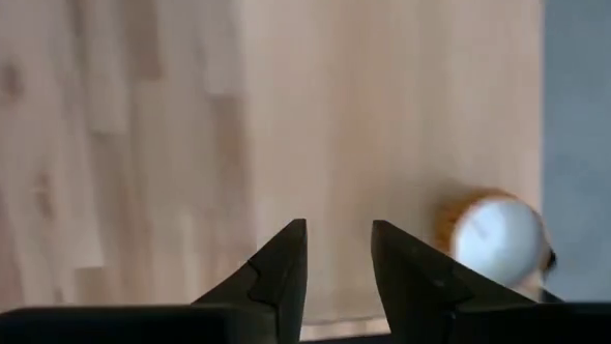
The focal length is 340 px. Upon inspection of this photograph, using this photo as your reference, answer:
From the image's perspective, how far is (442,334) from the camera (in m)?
0.060

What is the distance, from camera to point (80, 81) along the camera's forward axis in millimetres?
346

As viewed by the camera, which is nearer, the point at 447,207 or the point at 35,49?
the point at 447,207

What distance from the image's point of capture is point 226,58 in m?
0.350

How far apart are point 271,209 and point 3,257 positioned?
29.2 centimetres

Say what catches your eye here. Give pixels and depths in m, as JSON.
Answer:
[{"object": "copper tealight", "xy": [490, 236], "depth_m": 0.194}]

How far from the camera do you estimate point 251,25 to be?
8.12 inches

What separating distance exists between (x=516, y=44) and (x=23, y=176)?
0.463 metres

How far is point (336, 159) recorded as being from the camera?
0.706 ft

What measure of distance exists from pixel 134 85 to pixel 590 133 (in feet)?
4.151

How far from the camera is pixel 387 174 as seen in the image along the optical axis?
217mm

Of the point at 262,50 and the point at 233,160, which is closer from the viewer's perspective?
the point at 262,50

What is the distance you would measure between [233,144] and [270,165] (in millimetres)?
157

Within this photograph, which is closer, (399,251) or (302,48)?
(399,251)

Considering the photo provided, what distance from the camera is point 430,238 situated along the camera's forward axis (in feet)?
0.728

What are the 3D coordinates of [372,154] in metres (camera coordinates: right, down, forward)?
(0.043, -0.011, 0.216)

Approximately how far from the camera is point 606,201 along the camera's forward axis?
1.049 meters

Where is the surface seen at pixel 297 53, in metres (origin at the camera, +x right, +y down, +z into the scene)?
(-0.005, -0.074, 0.209)
